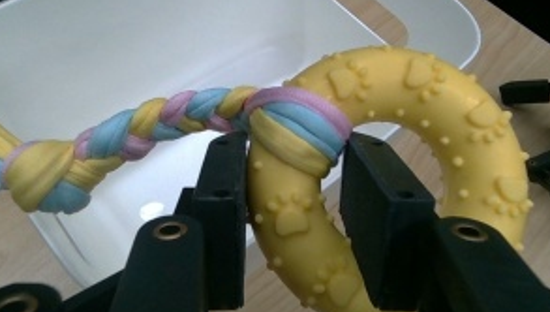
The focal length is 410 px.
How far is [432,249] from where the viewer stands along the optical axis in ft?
0.224

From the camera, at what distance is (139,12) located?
274 millimetres

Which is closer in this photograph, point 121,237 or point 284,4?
point 121,237

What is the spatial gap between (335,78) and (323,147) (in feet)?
0.048

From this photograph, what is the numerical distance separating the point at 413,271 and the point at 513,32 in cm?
48.8

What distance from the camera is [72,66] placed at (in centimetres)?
26.5

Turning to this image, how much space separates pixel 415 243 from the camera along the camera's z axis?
0.237 feet

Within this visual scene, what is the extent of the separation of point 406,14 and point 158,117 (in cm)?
24.5

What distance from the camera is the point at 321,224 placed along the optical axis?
85mm

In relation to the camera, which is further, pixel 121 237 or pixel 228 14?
pixel 228 14

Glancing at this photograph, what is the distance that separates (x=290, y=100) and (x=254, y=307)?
0.248 metres

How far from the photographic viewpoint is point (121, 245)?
0.298 meters

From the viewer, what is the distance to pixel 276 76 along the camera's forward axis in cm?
38.7

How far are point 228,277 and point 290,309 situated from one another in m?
0.244

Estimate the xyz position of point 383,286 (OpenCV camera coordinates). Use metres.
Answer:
(0.019, 0.023, 0.074)

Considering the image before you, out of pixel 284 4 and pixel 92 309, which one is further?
pixel 284 4

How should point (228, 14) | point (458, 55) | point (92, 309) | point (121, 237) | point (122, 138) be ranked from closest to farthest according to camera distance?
1. point (92, 309)
2. point (122, 138)
3. point (458, 55)
4. point (121, 237)
5. point (228, 14)

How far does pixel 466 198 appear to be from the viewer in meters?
0.088

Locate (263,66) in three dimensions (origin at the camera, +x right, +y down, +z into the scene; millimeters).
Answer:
(-11, -85, 387)

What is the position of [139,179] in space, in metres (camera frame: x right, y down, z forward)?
(-0.109, 0.019, 0.324)

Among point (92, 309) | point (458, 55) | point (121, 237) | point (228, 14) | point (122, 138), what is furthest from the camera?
point (228, 14)

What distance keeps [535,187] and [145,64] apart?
356 mm

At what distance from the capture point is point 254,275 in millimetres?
307
